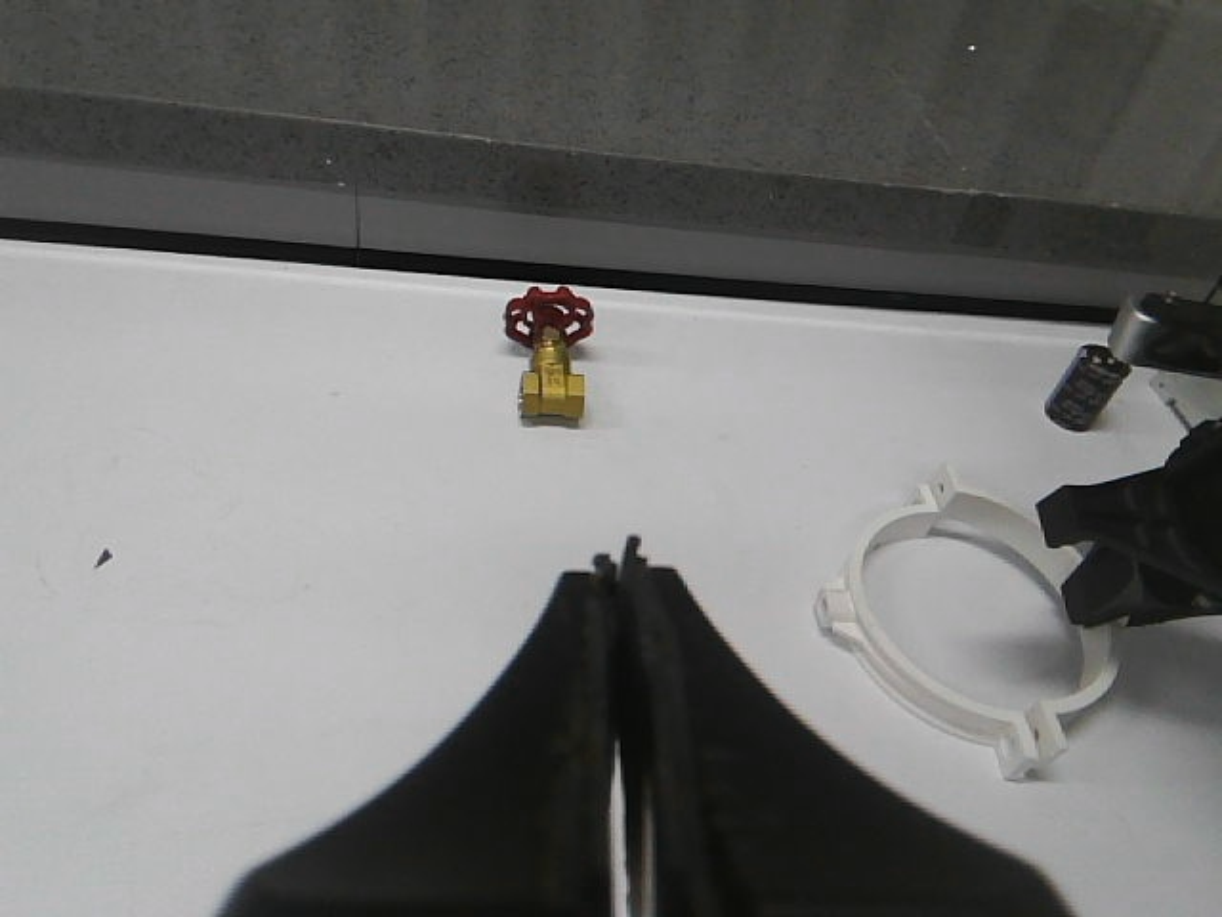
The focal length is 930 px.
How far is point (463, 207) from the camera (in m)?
0.568
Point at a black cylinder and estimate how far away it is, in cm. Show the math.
Position in the image: (1083, 383)
Edge pixels: (1064, 374), (1106, 403)
Size in pixels = √((1106 − 1064)² + (403 − 374)²) = 51 px
Real size ≈ 2.9 cm
Distance = focal length × real size / size in pixels = 930 × 2.9 / 51 = 52.9 cm
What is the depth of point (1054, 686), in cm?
43.3
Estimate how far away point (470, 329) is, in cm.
55.9
